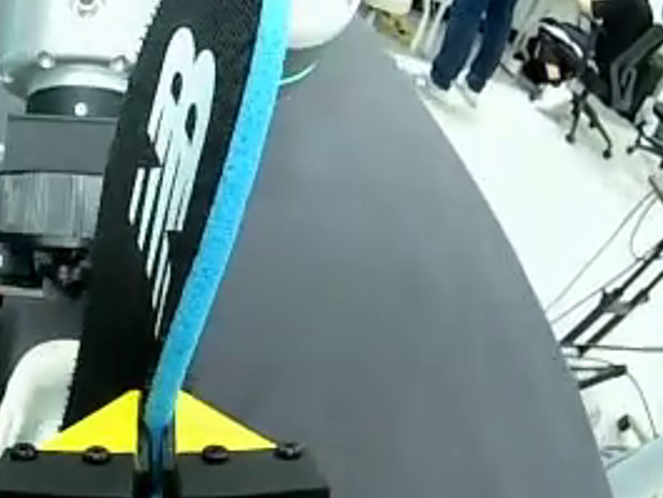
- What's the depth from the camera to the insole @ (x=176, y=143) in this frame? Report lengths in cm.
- I'd say 10.1 cm.
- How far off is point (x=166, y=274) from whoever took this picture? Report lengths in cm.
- It's about 9.9 cm away.
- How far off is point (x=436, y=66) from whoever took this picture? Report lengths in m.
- Approximately 2.537 m.
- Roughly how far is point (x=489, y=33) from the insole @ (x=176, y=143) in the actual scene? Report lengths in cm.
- roughly 269.1 cm
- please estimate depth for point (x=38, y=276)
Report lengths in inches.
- It's 8.9 in away.
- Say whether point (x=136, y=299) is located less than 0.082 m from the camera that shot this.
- No
